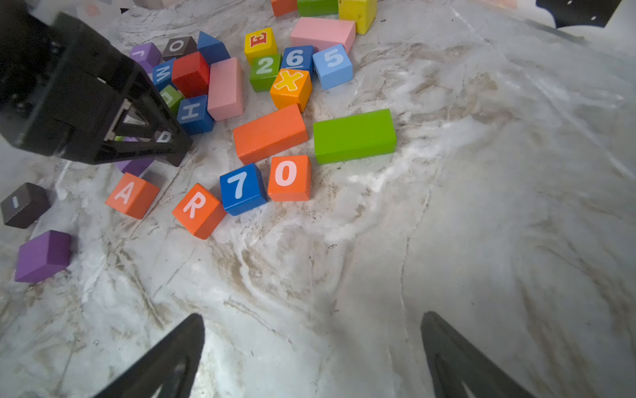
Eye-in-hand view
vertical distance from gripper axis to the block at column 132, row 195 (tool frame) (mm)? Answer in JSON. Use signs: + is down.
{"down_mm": -7}

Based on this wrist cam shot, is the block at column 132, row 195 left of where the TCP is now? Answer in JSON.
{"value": true}

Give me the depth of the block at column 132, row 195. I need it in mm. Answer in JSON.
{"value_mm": 185}

